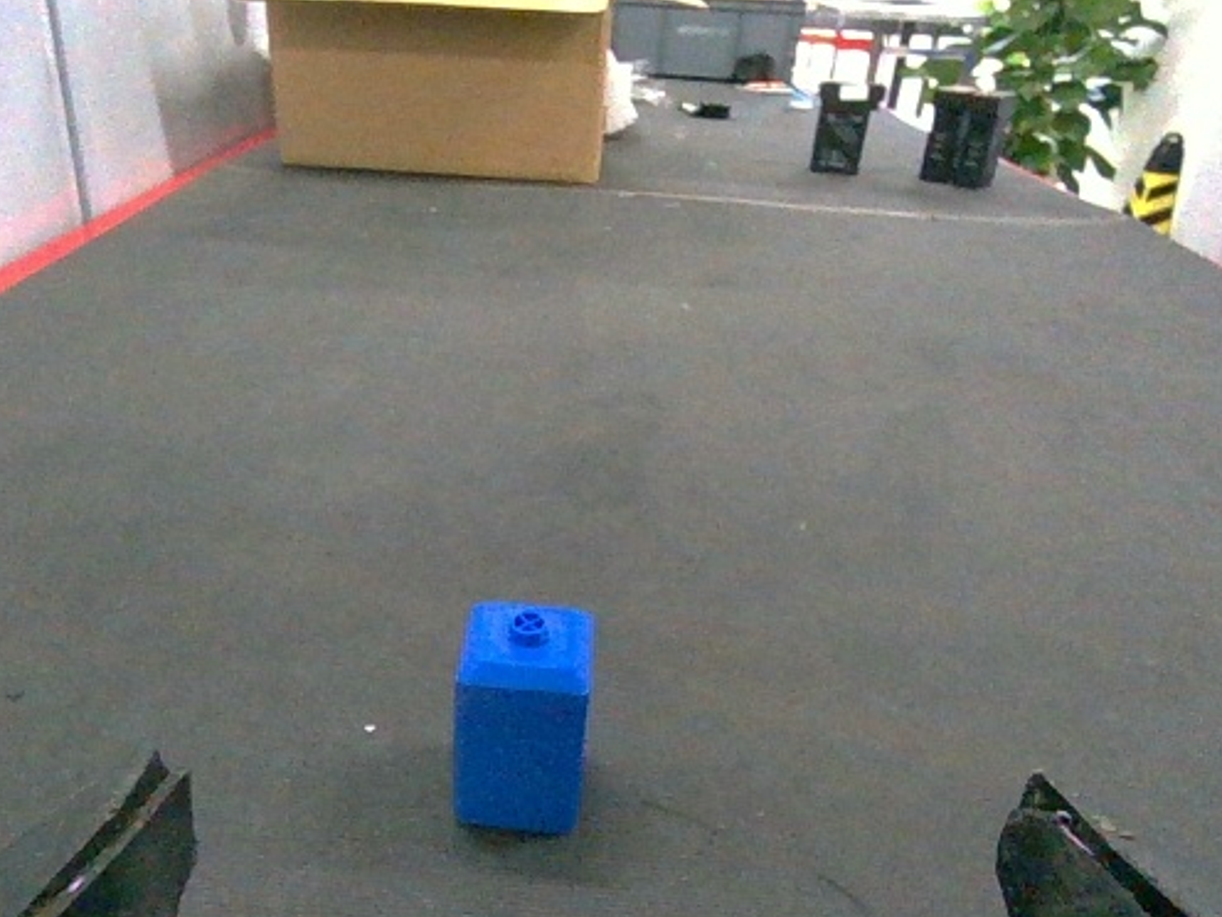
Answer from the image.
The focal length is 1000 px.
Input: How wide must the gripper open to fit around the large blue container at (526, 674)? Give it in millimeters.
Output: Approx. 43 millimeters.
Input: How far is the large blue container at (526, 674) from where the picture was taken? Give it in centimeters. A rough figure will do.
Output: Approx. 33 centimeters.
